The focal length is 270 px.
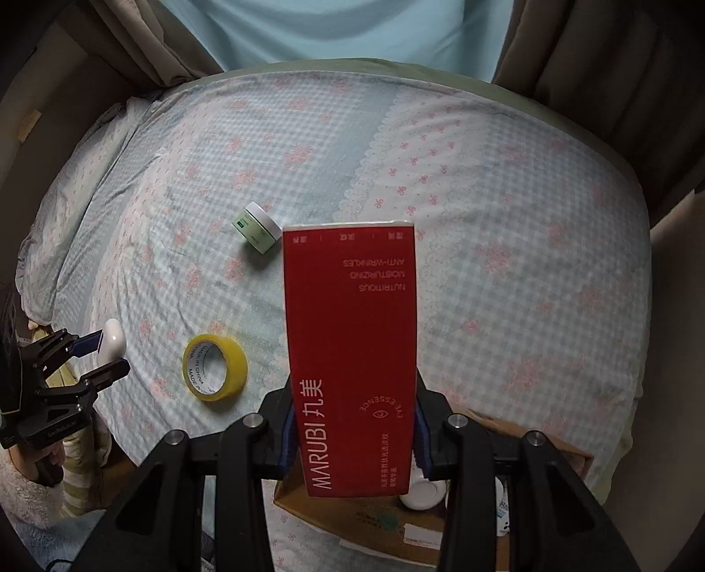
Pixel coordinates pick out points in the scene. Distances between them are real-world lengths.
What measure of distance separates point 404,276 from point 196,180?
551mm

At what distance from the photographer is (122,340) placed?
0.170m

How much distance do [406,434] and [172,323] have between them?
17.71 inches

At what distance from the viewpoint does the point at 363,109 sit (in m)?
0.409

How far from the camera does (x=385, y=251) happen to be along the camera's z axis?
0.081m

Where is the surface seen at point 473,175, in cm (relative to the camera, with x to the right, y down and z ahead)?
(18.2, -18.9, 34.9)

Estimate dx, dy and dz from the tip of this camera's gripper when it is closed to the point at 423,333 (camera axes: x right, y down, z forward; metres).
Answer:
(0.085, 0.003, 0.193)

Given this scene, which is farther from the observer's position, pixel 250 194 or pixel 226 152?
pixel 226 152

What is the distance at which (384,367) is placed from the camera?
0.275 feet

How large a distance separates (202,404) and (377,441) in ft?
1.241

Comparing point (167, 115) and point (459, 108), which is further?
point (167, 115)

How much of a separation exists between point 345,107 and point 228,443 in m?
0.540

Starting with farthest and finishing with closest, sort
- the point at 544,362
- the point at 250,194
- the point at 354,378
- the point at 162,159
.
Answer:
the point at 162,159
the point at 250,194
the point at 544,362
the point at 354,378

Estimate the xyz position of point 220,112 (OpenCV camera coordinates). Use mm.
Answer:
(-328, -464, 486)

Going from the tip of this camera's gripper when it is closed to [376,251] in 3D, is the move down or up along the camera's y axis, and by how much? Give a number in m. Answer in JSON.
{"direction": "up", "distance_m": 0.052}

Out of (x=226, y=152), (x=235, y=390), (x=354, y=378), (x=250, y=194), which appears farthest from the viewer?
(x=226, y=152)

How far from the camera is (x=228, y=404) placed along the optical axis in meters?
0.346

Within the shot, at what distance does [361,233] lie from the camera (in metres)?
0.080

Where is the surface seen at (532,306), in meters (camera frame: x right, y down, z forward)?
(0.235, 0.007, 0.299)

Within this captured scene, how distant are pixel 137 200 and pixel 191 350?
1.541 ft

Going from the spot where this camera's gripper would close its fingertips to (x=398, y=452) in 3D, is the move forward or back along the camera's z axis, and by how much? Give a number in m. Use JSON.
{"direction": "back", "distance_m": 0.044}

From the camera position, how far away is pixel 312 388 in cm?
8.4

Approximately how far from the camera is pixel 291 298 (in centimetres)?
8.2

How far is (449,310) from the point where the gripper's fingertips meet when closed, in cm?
22.6

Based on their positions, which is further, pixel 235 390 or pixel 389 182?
pixel 389 182

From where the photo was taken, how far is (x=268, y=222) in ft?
1.109

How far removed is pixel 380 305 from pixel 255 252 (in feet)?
1.156
